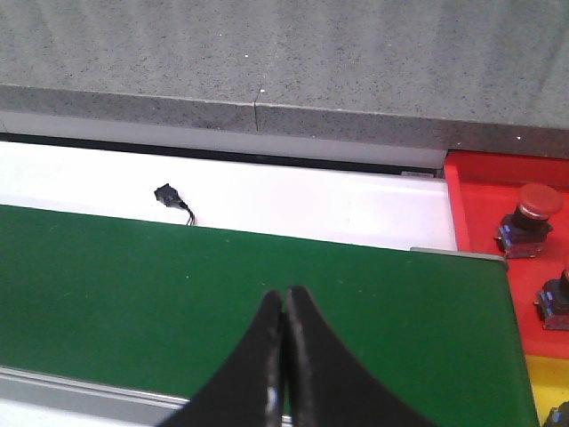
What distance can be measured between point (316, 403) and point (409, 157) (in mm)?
495

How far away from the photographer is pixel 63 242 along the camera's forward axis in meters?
0.39

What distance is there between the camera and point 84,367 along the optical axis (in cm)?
31.0

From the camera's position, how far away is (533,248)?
0.44 meters

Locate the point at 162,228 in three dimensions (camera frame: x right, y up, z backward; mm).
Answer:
(-108, -22, -398)

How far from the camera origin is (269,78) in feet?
1.74

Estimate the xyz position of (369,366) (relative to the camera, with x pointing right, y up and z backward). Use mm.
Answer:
(61, -114, -308)

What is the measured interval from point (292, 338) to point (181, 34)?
2.006 feet

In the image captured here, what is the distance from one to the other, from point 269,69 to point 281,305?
48.3 cm

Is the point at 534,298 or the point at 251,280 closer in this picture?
the point at 251,280

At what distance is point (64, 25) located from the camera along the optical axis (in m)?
0.65

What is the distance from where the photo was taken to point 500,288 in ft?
1.15

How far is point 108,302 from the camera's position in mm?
347

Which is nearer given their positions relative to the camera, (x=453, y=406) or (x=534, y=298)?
(x=453, y=406)

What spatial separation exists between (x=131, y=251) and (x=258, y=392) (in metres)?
0.34

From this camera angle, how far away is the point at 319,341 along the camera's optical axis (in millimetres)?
84

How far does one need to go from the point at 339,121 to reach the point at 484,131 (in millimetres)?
152

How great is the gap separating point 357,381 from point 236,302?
0.926ft

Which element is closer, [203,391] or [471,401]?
[203,391]

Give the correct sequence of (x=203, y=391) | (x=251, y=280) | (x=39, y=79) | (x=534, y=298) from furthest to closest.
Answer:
(x=39, y=79), (x=534, y=298), (x=251, y=280), (x=203, y=391)

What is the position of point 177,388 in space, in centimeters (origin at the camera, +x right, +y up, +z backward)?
(-7.1, -12.5, -29.9)

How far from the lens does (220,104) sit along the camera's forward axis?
0.50 meters

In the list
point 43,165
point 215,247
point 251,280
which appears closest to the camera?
point 251,280
